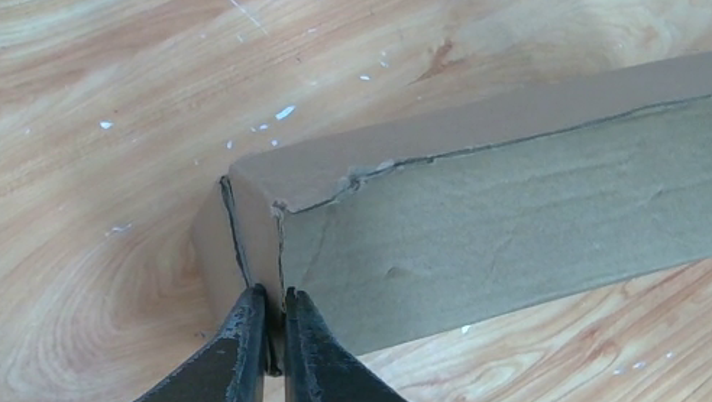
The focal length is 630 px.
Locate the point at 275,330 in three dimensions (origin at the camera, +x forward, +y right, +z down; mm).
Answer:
(133, -18, 28)

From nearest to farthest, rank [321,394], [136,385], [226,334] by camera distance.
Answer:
[321,394] < [226,334] < [136,385]

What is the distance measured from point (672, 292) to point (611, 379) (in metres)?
0.051

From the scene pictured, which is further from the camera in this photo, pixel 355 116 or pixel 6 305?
pixel 355 116

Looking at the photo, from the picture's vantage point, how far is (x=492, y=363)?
265 millimetres

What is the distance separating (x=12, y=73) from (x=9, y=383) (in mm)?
114

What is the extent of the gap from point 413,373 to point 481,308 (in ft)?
0.291

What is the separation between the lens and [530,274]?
179 millimetres

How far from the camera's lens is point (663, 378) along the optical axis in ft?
0.952

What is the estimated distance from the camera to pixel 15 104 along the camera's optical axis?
0.220 metres

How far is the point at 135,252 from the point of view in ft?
0.740

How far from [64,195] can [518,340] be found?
0.192m

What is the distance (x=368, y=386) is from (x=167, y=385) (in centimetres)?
2.9

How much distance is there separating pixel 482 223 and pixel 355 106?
0.104 metres

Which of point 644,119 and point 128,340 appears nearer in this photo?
point 644,119

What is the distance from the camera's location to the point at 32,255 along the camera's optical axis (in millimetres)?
214

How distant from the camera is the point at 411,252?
0.170m

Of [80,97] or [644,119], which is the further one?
[80,97]

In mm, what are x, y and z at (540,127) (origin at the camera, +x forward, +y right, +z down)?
(171, 48, -19)

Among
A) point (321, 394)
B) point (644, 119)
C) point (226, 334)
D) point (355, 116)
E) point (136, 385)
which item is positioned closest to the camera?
point (321, 394)

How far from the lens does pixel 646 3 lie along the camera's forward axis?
12.61 inches

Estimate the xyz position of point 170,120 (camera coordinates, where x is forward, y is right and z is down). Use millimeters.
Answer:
(238, -72, -31)

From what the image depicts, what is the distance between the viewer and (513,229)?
17.8 cm
